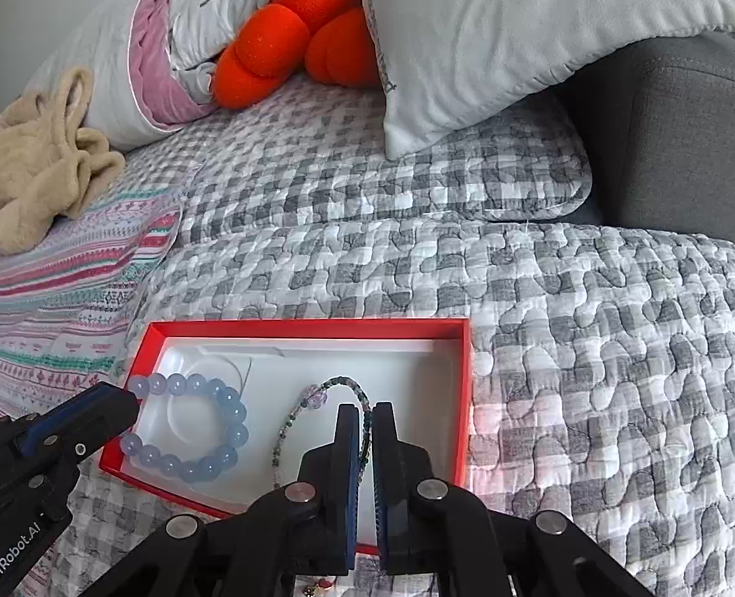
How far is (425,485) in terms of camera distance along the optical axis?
0.254 ft

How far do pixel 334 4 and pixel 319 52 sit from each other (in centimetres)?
9.9

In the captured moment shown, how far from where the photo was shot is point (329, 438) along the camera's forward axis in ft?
0.516

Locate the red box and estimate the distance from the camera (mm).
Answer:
(464,384), 132 mm

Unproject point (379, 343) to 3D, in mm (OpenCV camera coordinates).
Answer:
(5, 20, 169)

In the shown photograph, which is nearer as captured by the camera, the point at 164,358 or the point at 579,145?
the point at 164,358

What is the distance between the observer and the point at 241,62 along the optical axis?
20.26 inches

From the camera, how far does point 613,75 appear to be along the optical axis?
0.671 ft

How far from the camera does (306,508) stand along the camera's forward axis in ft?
0.235

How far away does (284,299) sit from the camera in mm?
264

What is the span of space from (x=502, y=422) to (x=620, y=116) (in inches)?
9.22

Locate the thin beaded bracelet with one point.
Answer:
(314, 403)

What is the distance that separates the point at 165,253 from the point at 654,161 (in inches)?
18.40

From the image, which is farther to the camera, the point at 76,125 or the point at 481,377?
the point at 76,125

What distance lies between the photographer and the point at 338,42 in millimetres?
442

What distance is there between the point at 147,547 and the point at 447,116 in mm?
345

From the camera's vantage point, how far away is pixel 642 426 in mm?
149

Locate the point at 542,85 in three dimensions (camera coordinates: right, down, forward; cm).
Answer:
(14.0, -17.4, 25.1)

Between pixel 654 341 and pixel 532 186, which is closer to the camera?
pixel 654 341
